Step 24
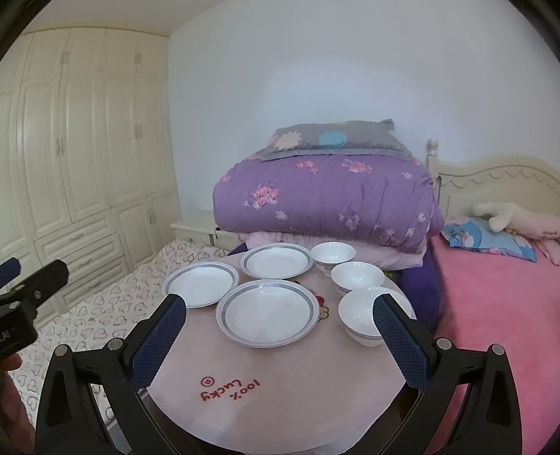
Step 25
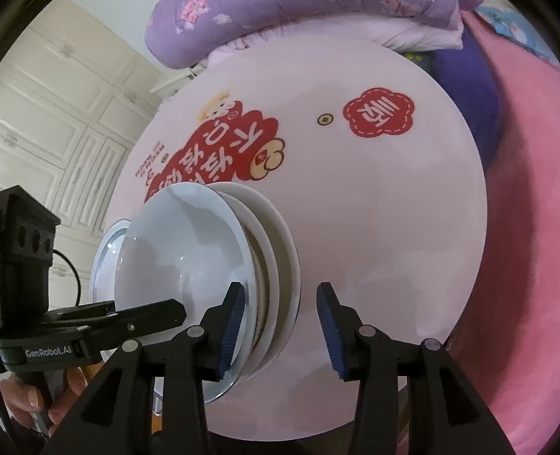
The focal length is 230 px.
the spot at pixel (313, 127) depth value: 21 centimeters.
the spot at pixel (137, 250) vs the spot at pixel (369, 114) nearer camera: The spot at pixel (137, 250).
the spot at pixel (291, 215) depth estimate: 19 centimeters.
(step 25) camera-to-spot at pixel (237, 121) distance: 26 centimeters.
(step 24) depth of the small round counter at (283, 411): 24 centimeters.
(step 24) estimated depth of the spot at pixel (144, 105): 158 centimeters.
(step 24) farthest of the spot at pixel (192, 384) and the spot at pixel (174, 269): The spot at pixel (174, 269).
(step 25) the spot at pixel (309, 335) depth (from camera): 15 centimeters.
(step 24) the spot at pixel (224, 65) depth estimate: 145 centimeters.
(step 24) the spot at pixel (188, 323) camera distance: 41 centimeters.
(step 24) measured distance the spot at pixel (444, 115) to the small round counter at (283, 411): 155 centimeters.
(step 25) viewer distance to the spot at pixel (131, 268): 16 centimeters.
